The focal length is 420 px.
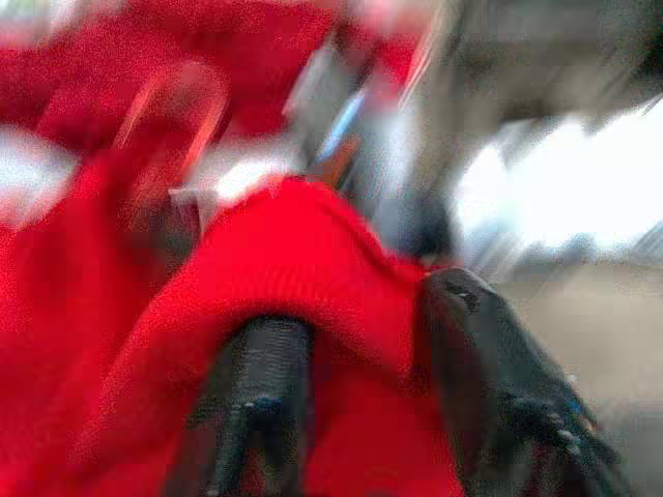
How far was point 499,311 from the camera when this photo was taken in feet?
0.234

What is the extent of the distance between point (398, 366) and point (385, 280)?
0.059 feet

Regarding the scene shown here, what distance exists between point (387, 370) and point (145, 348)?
0.150 ft

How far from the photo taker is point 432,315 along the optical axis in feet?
0.256

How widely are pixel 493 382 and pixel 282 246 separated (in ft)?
0.137

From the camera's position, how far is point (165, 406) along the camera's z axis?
0.275 ft

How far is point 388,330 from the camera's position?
0.082 m

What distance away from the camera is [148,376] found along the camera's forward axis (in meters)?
0.080

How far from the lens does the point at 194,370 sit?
75mm

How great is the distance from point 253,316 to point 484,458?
0.042 meters

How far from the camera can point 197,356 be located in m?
0.072

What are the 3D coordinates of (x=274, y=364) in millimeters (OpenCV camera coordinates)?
(-9, 17, 61)

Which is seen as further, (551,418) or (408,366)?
(408,366)

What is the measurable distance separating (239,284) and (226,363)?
0.043 ft

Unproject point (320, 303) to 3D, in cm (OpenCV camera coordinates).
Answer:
(-0.2, 0.9, 7.0)

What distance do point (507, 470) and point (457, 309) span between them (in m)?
0.025

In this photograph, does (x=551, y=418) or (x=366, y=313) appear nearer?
(x=551, y=418)

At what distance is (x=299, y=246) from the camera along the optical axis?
0.078 metres

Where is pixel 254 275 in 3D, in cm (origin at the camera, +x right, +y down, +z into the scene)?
(-1.3, 0.4, 7.0)

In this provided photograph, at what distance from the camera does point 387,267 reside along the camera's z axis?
9.2 cm
